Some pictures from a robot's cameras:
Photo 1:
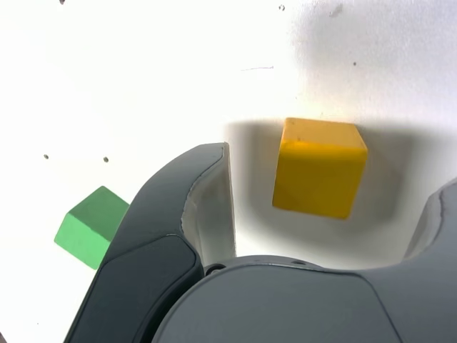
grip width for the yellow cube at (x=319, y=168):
4.0 cm
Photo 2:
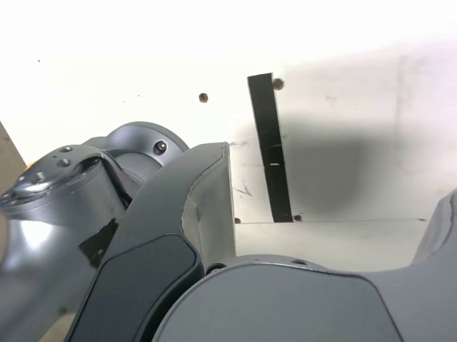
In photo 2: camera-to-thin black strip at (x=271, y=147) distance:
25.0 cm
